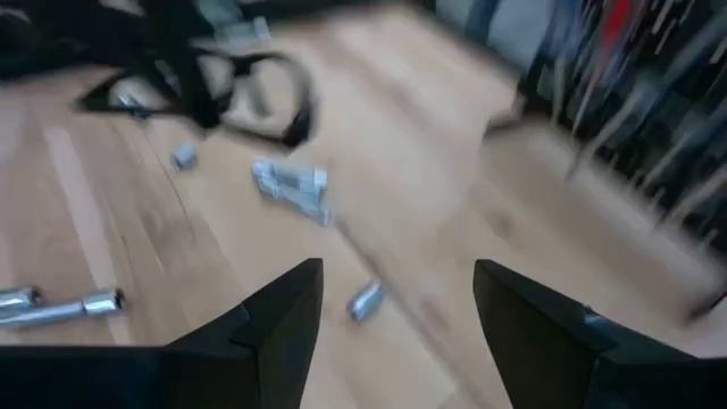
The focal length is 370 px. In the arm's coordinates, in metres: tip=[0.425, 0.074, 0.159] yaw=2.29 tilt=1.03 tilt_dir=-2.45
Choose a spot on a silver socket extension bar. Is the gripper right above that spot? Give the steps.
Silver socket extension bar: at (105, 301)
Where the gripper would land: (372, 393)
Gap right in the image: about -0.182 m
Gap up in the image: about 0.049 m
Image right, in the arm's axes = (cos(yaw), sin(yaw)) = (cos(2.29), sin(2.29)) = (-0.659, 0.752)
Image up, in the arm's axes = (-sin(yaw), cos(yaw)) = (-0.752, -0.659)
Move = gap right * image right + gap up * image up = -0.182 * (-0.659, 0.752) + 0.049 * (-0.752, -0.659) = (0.083, -0.169) m
Target = tip + move = (0.425, 0.074) + (0.083, -0.169) = (0.508, -0.095) m
Length of the move = sqrt(0.083^2 + (-0.169)^2) = 0.188 m
Lined up (within 0.02 m)? 0.188 >= 0.02, so no
